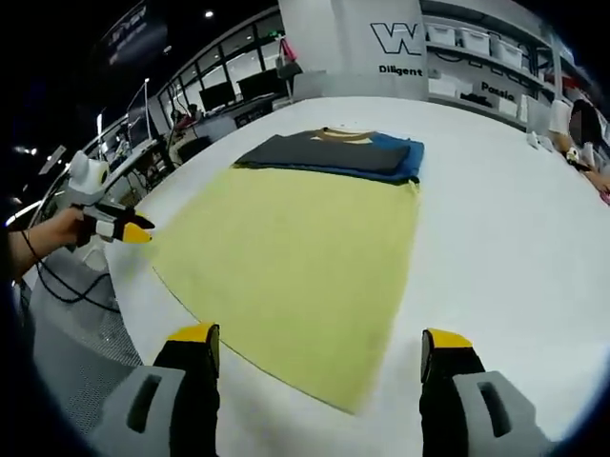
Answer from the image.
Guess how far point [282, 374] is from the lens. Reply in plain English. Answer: Somewhere near 0.115m.
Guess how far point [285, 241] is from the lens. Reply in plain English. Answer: Somewhere near 0.203m.
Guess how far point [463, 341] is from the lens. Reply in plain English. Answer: Somewhere near 0.071m.
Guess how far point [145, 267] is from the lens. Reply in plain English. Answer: Somewhere near 0.219m.
